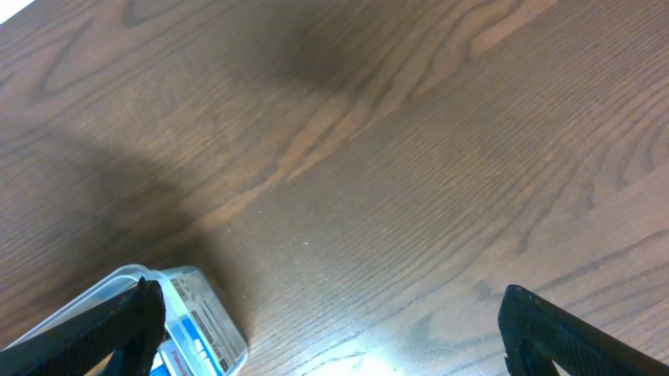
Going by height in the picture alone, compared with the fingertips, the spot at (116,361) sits lower.
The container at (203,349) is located 22.7 cm from the end effector's fingertips.
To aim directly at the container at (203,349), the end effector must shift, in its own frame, down.
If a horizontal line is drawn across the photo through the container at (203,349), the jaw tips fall above it.
